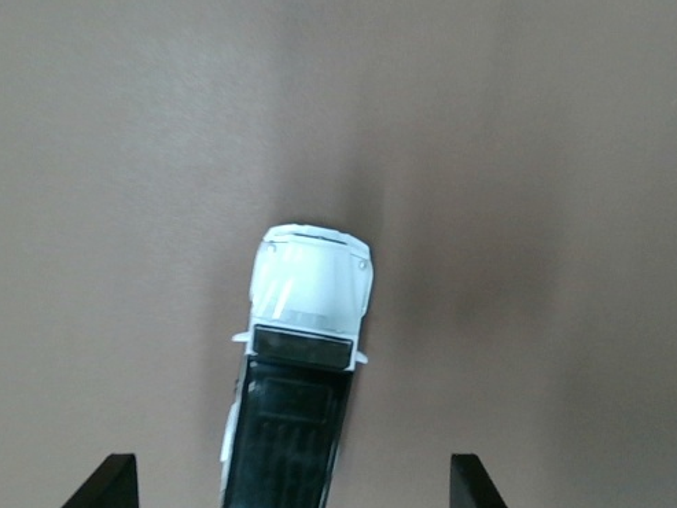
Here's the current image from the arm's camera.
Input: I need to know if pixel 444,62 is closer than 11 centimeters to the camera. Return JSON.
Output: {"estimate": false}
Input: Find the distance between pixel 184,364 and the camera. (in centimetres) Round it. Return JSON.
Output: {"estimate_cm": 25}
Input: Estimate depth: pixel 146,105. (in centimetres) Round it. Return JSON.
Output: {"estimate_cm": 23}
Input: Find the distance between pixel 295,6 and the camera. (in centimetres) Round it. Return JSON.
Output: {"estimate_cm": 23}
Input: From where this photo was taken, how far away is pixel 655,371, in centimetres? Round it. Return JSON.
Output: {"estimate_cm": 27}
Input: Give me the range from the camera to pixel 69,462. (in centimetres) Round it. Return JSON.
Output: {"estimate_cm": 25}
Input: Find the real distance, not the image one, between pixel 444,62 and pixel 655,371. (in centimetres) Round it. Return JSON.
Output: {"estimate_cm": 18}
